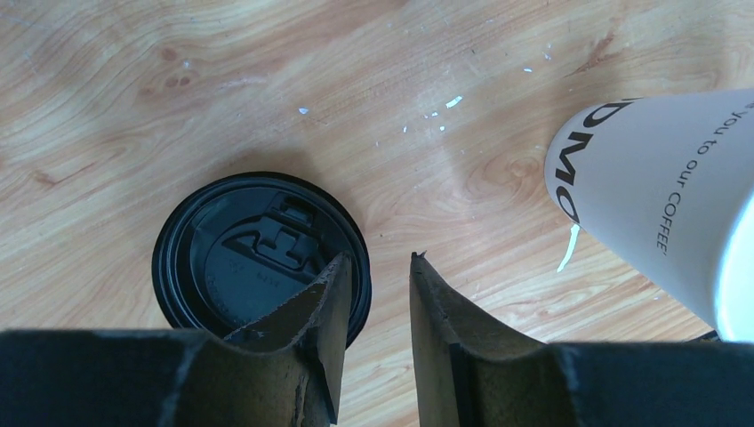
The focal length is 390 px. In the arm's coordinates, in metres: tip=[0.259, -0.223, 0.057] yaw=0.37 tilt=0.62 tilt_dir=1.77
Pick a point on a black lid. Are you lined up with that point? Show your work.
Black lid: at (255, 233)
Going straight down, the gripper lands at: (368, 225)
Error right in the picture ≈ -0.051 m
Error up in the picture ≈ 0.004 m
Picture right, in the arm's axes = (cos(yaw), sin(yaw)) = (cos(0.37), sin(0.37)) = (0.932, 0.362)
Picture up, in the arm's axes = (-sin(yaw), cos(yaw)) = (-0.362, 0.932)
Move = error right × picture right + error up × picture up = -0.051 × (0.932, 0.362) + 0.004 × (-0.362, 0.932) = (-0.049, -0.015) m
Target = tip + move = (0.259, -0.223) + (-0.049, -0.015) = (0.210, -0.238) m
Length of the move = √((-0.049)² + (-0.015)²) = 0.051 m
Lined up (within 0.02 m)? 0.051 ≥ 0.02, so no
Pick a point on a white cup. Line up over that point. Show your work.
White cup: at (650, 159)
Going straight down, the gripper lands at: (368, 225)
Error right in the picture ≈ 0.086 m
Error up in the picture ≈ 0.044 m
Picture right, in the arm's axes = (cos(yaw), sin(yaw)) = (cos(0.37), sin(0.37)) = (0.932, 0.362)
Picture up, in the arm's axes = (-sin(yaw), cos(yaw)) = (-0.362, 0.932)
Move = error right × picture right + error up × picture up = 0.086 × (0.932, 0.362) + 0.044 × (-0.362, 0.932) = (0.064, 0.072) m
Target = tip + move = (0.259, -0.223) + (0.064, 0.072) = (0.323, -0.151) m
Length of the move = √(0.064² + 0.072²) = 0.096 m
Lined up before moving (within 0.02 m)? 0.096 ≥ 0.02, so no
